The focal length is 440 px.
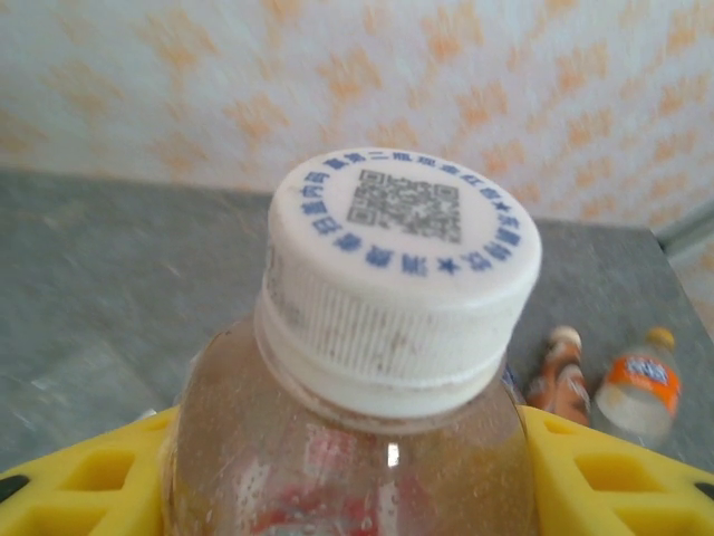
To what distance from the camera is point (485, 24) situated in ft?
1.182

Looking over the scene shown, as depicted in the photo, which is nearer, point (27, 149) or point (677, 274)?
point (27, 149)

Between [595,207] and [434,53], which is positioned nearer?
[434,53]

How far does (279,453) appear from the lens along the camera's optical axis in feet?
0.200

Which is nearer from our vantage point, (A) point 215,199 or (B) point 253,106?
(B) point 253,106

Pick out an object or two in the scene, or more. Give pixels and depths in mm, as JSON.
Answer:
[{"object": "white-capped bottle", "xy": [402, 257], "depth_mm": 57}]

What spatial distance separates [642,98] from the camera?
45.9cm

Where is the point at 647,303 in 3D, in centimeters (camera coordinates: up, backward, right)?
(-4.9, -62.4, 42.5)

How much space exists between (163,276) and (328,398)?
0.389 metres

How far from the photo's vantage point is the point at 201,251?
435mm

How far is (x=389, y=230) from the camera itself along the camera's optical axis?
0.062 m

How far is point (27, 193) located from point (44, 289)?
0.340 ft

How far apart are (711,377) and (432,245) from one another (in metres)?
0.731

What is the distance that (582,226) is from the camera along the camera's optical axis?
66.3 cm

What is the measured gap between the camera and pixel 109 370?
1.171 ft

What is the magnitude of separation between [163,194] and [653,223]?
0.729 metres

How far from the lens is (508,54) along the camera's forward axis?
38.9 centimetres

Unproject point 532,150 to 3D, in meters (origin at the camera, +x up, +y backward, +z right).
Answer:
(0.138, -0.507, 0.210)
